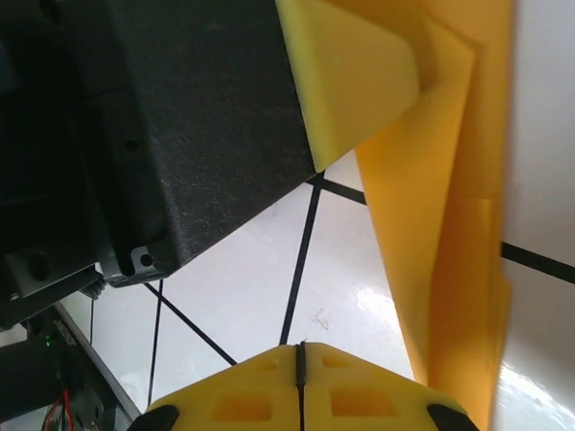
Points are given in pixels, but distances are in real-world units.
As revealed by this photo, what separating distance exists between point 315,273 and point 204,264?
0.242 ft

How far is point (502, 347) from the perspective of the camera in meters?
0.103

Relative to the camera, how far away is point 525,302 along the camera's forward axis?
0.098m

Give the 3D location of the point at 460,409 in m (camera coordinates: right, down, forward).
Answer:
(0.028, 0.031, 0.061)

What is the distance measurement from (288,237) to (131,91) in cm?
9.3

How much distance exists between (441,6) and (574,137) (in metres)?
0.049

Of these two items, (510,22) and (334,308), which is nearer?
(510,22)

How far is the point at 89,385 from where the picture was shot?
0.305m

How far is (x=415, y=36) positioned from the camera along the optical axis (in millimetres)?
109

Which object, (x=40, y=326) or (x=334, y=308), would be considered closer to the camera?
(x=334, y=308)

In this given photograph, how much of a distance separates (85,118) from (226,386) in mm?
63

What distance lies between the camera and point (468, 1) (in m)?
0.101

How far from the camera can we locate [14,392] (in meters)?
0.310

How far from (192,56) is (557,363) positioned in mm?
112

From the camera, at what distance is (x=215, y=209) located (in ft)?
0.254

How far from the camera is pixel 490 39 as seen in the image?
0.098 meters

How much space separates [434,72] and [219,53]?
0.208 ft

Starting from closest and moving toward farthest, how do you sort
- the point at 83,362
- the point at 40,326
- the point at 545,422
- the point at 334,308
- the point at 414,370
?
the point at 545,422
the point at 414,370
the point at 334,308
the point at 83,362
the point at 40,326

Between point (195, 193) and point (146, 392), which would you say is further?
point (146, 392)

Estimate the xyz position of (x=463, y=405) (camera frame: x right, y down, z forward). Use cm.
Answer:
(5.2, 5.6, 11.0)

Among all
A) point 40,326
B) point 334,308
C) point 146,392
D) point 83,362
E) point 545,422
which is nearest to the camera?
point 545,422

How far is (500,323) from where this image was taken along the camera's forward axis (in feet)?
0.335

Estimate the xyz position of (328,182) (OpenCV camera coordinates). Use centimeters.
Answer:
(1.5, -1.2, 14.0)
